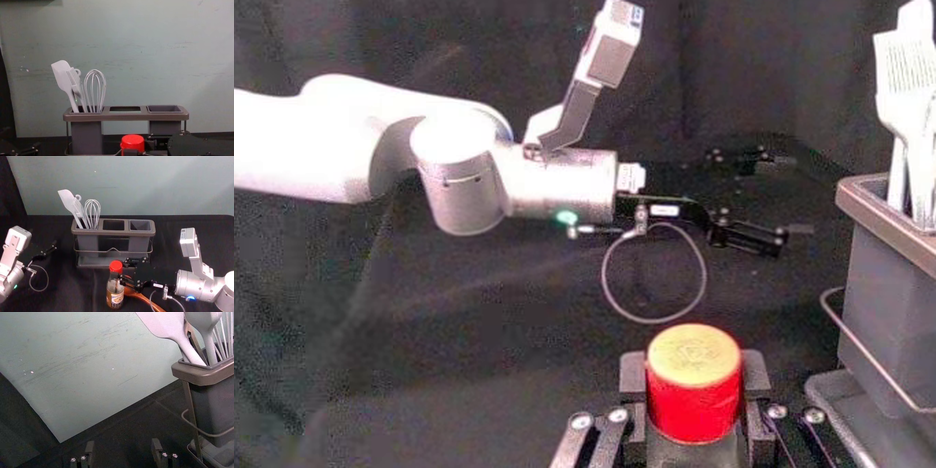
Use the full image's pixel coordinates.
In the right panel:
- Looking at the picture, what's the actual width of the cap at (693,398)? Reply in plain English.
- Approximately 2.4 centimeters.
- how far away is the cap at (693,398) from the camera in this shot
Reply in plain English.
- It's roughly 12.8 centimeters from the lens.
